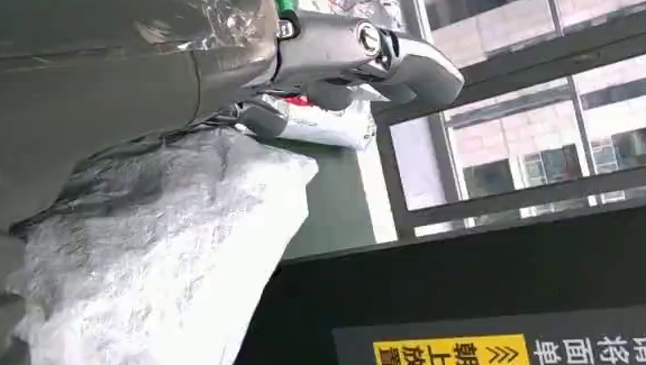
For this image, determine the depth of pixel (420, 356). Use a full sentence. Measured from the camera, pixel (420, 356) is 28.5 cm away.
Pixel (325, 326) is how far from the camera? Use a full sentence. From the lens, pixel (325, 326) is about 31.8 cm away.
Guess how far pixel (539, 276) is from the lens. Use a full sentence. The depth of pixel (539, 276) is 25.0 cm.
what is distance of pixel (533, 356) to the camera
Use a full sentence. In camera coordinates, pixel (533, 356) has a depth of 25.4 cm.
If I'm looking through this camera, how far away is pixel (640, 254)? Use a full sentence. The camera is separated from pixel (640, 254) by 22.7 cm.
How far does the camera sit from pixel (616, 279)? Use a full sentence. In camera coordinates, pixel (616, 279) has a depth of 23.3 cm.
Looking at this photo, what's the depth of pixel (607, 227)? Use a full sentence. The depth at pixel (607, 227) is 23.3 cm.
